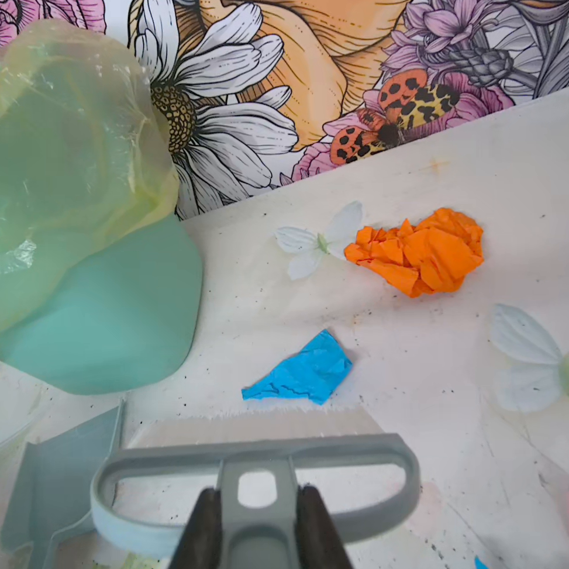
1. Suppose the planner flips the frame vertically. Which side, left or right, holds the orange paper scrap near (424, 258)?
right
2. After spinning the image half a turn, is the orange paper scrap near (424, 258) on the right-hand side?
no
